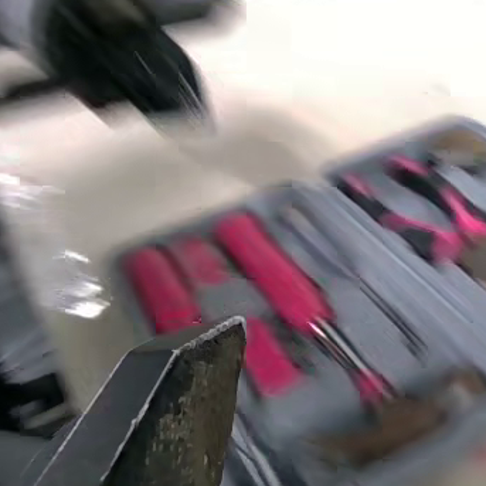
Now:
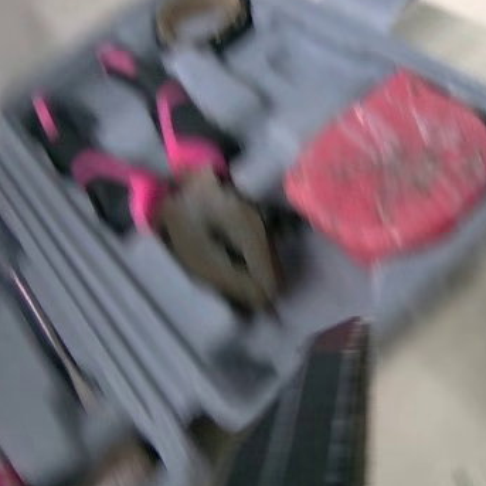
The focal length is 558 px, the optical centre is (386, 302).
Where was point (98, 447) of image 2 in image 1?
[444, 372]
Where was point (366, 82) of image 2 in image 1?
out of view
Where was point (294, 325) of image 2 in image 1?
out of view
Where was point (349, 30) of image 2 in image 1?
out of view
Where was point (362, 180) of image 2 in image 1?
out of view
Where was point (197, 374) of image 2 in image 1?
out of view
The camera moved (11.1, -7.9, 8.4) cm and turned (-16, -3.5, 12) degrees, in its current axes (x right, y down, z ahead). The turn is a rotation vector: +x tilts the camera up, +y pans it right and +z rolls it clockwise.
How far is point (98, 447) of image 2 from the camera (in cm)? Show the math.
Match in image 1: (444, 372)
Lens distortion: small
With the camera's turn undone = (444, 372) rotated by (16, 3.5, -12) degrees = (476, 199)
Shift in x = 476 - 98 = 378 px
Pixels from centre = 476 - 386 = 90 px
Depth = (focal length × move right - pixels from centre × move ahead) / shift = (558 × 11.1 - 90 × 8.4) / 378 = (6193.8 - 756) / 378 = 5437.8 / 378 = 14.4 cm
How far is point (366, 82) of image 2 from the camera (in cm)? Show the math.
Match in image 1: out of view, so can't triangulate
Depth ≈ 18.3 cm
